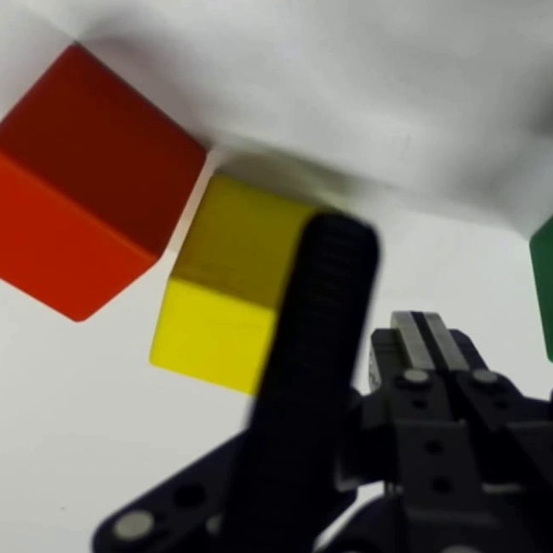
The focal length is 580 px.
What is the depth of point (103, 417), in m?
0.357
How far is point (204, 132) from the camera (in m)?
0.185
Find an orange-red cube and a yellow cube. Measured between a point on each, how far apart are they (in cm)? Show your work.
Orange-red cube: pixel (62, 208), depth ≈ 14.9 cm
Yellow cube: pixel (239, 248), depth ≈ 17.7 cm
Difference across the image ≈ 4.3 cm
Depth difference = 17.7 − 14.9 = 2.8 cm
Total distance = √(difference across the image² + depth difference²) = √(4.3² + 2.8²) = 5.1 cm
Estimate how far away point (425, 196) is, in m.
0.191
